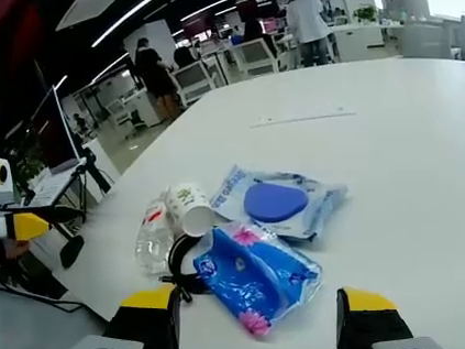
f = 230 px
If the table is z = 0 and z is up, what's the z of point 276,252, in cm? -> around 2.3cm
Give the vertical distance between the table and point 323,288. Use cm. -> around 0.0cm
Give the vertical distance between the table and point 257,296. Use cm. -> around 1.9cm
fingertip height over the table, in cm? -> around 13.2cm
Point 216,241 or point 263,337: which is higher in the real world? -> point 216,241
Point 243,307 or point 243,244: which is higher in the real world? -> point 243,244
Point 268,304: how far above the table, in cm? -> around 1.6cm
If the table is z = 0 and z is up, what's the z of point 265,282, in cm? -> around 2.9cm
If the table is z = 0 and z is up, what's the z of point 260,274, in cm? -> around 3.3cm
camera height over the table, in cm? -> around 25.4cm
